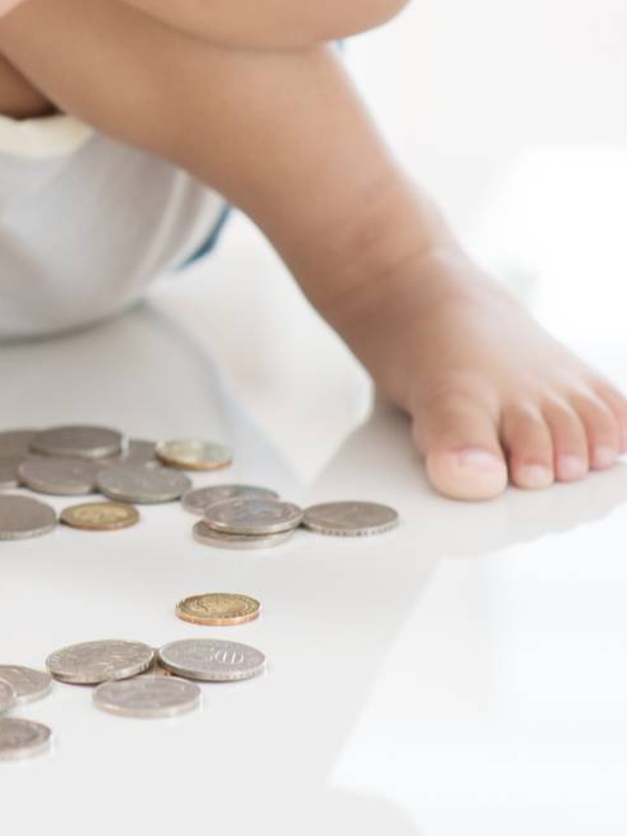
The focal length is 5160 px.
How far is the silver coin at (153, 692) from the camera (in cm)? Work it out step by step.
Opposite edges: (92, 699), (200, 691)
True span: about 2.6 cm
Span in pixels = sqrt((200 - 92)^2 + (699 - 691)^2) = 108 px
Depth = focal length * true span / span in pixels = 5160 * 2.6 / 108 = 124.2 cm
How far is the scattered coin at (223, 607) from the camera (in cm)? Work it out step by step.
Opposite edges: (175, 609), (259, 609)
True span: about 2.1 cm
Span in pixels = 259 - 175 = 84 px
Depth = focal length * true span / span in pixels = 5160 * 2.1 / 84 = 129.0 cm
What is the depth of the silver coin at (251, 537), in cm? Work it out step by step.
Opposite edges: (191, 529), (295, 532)
True span: about 2.7 cm
Span in pixels = sqrt((295 - 191)^2 + (532 - 529)^2) = 104 px
Depth = focal length * true span / span in pixels = 5160 * 2.7 / 104 = 134.0 cm
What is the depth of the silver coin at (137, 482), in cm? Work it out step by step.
Opposite edges: (96, 480), (190, 487)
True span: about 2.5 cm
Span in pixels = sqrt((190 - 96)^2 + (487 - 480)^2) = 94 px
Depth = focal length * true span / span in pixels = 5160 * 2.5 / 94 = 137.2 cm
